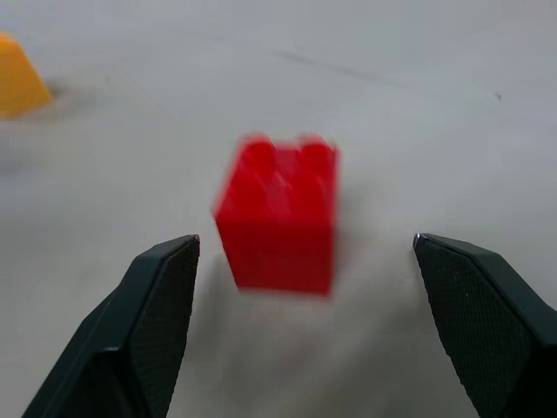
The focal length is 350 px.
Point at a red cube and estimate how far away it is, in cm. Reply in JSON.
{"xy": [275, 212], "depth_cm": 8.8}
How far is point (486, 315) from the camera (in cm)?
6.8
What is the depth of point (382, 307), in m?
0.102
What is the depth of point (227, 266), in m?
0.118
